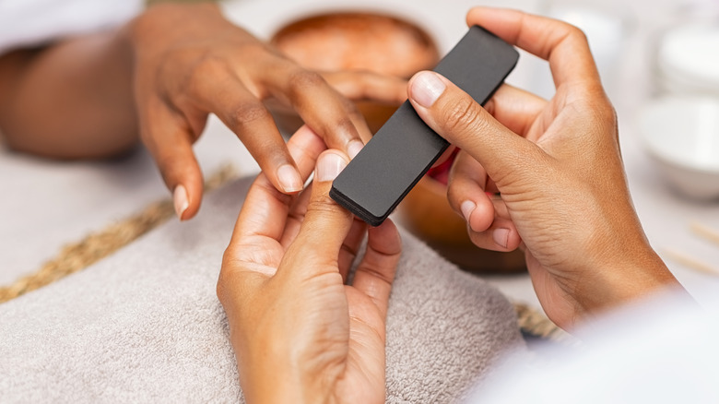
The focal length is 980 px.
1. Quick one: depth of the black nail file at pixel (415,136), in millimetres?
386 millimetres
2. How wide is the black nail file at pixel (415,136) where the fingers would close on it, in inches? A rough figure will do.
1 inch
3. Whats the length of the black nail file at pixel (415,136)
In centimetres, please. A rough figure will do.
9 centimetres
